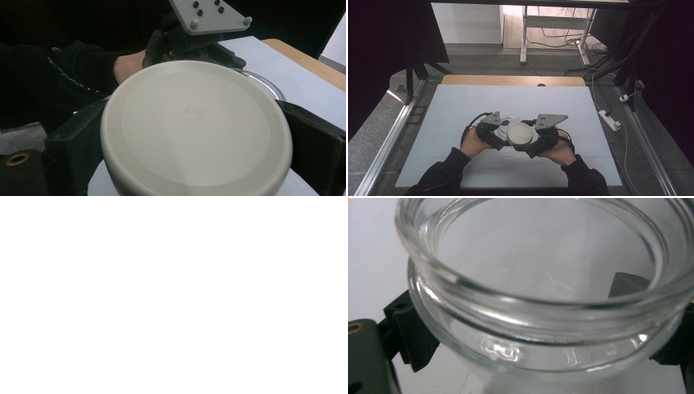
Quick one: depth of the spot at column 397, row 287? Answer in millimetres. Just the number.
207
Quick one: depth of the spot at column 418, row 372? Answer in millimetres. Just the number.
159
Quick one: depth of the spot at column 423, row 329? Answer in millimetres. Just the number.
74
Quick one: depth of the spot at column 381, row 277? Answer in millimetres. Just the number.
214
